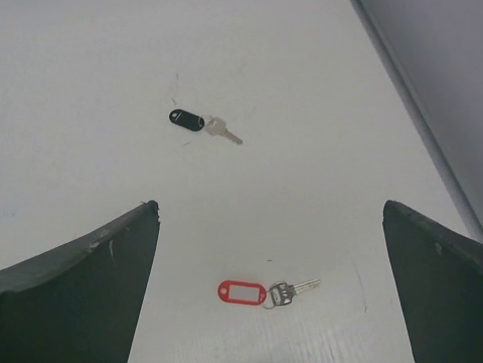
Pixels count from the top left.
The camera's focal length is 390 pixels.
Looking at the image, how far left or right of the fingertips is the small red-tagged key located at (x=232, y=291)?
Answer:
3.8 cm left
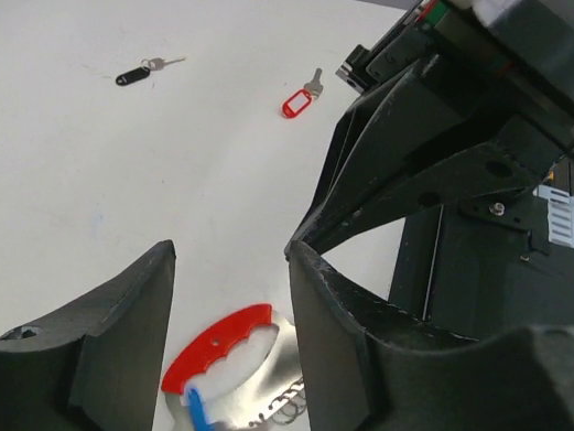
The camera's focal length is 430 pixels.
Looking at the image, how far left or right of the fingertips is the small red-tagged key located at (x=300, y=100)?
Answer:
8.3 cm right
